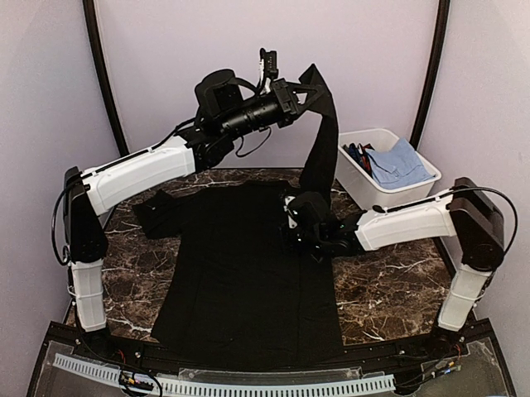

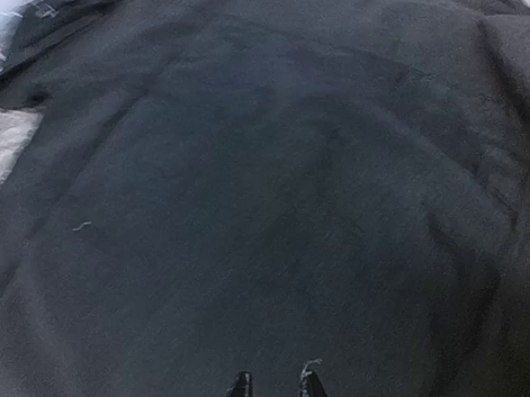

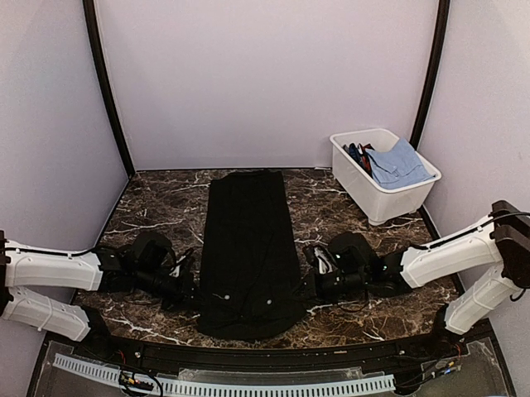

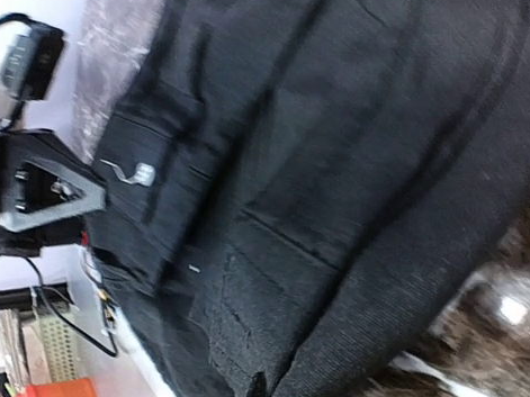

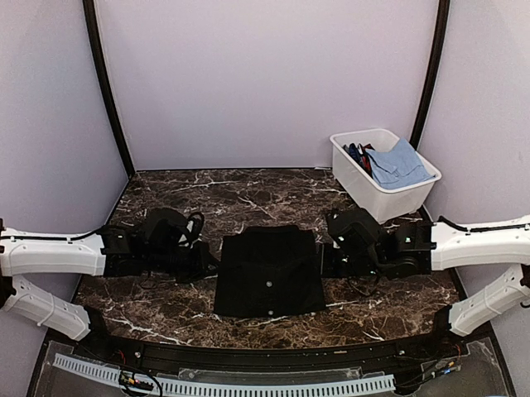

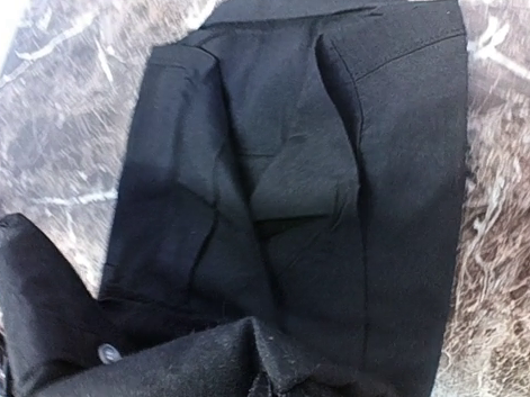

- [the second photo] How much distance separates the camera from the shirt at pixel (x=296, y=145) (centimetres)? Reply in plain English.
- Somewhere near 22.6 centimeters.
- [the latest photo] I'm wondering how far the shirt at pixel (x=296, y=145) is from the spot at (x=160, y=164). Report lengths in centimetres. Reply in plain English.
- About 11.7 centimeters, straight-line.
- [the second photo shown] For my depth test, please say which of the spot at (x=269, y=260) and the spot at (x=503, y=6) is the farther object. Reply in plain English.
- The spot at (x=503, y=6), I'd say.
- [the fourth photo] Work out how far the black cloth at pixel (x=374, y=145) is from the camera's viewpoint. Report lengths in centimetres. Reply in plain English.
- Maybe 12.7 centimeters.
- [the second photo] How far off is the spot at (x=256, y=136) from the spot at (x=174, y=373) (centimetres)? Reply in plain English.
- About 14.6 centimeters.
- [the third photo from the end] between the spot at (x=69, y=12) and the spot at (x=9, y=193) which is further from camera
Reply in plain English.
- I'd go with the spot at (x=69, y=12).
